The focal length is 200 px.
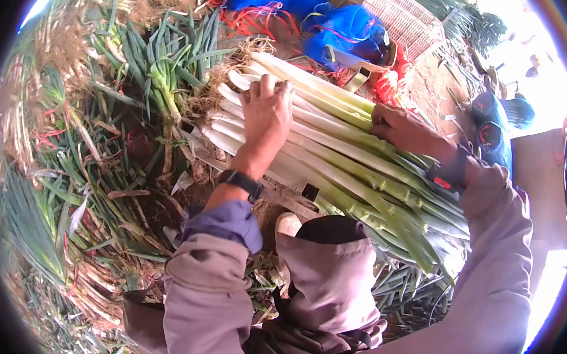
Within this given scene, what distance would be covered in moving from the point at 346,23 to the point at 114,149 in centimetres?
126.0

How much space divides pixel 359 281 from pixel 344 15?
1026mm

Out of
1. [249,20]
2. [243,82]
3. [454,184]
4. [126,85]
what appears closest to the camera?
[454,184]

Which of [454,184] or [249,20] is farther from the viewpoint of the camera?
[249,20]

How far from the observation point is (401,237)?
284 millimetres

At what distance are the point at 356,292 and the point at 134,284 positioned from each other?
86.5 centimetres

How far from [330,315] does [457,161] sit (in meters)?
0.351

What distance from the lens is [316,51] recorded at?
0.739 m

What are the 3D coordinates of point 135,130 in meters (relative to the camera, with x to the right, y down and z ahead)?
(-0.666, -0.206, 0.677)

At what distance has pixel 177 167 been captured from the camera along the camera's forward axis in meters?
0.701

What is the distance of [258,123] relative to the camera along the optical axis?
12.42 inches

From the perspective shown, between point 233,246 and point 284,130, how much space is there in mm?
199

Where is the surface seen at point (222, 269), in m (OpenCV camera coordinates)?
(-0.072, 0.111, 0.206)

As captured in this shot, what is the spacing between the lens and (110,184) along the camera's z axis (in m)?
0.574

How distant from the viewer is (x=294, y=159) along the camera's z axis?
358 mm

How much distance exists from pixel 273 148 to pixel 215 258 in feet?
0.619

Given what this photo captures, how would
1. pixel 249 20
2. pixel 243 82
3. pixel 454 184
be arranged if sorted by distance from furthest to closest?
1. pixel 249 20
2. pixel 243 82
3. pixel 454 184

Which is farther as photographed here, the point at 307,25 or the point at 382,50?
the point at 307,25

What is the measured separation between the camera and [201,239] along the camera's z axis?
0.690 feet

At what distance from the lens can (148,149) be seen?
662 millimetres

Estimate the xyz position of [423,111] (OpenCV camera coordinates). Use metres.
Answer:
(0.836, -0.385, 0.891)

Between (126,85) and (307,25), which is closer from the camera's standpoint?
(126,85)

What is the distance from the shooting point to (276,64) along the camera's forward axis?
15.52 inches
